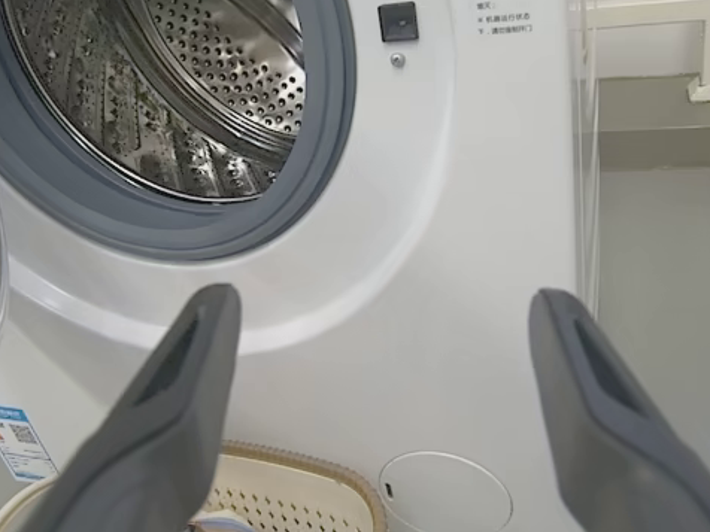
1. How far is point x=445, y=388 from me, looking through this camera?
Its depth is about 0.521 metres.
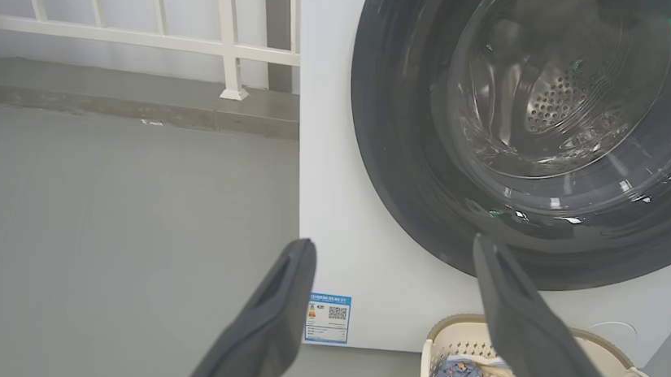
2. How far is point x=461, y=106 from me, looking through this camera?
Its depth is about 0.430 metres.
